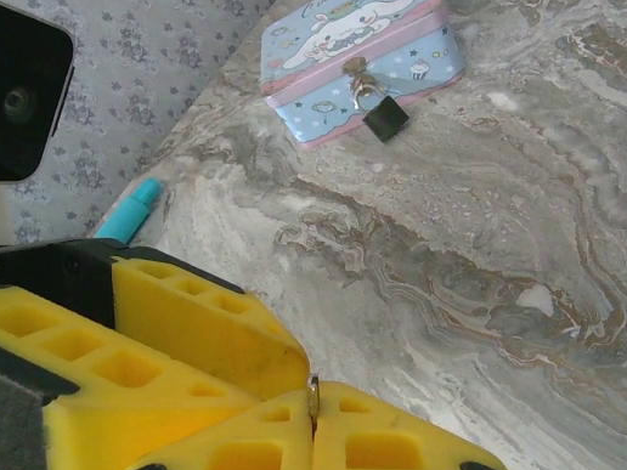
Say whether the spot at <609, 384> is located less than 0.1 meters from the camera that shot this. Reply YES or NO.
=> NO
What's the camera depth reading for the light-blue tin located at <343, 39> in meters? No need to be exact. Leave out the unit.
=> 0.42
Give me the range from the camera to the padlock located at <385, 119>. In meters, please. No need to be exact. Leave out the unit.
=> 0.41
